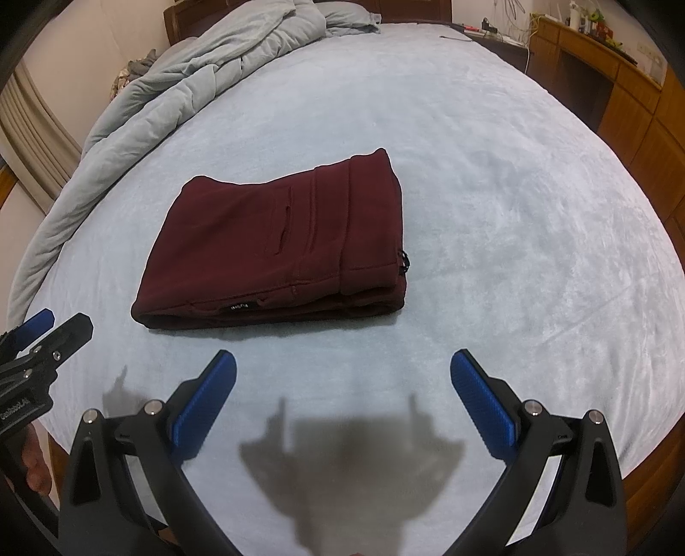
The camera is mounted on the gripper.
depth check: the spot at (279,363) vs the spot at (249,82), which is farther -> the spot at (249,82)
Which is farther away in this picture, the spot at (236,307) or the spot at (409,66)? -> the spot at (409,66)
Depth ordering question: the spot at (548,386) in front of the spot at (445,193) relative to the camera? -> yes
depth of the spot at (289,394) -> about 20.3 cm
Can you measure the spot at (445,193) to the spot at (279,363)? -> about 25.4 cm
